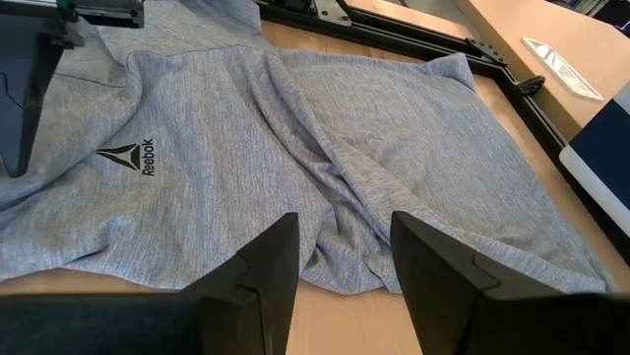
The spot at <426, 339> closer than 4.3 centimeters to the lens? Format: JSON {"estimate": false}
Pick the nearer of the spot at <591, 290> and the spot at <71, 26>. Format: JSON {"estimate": "spot at <71, 26>"}
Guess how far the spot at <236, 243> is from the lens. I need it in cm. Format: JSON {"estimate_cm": 21.2}
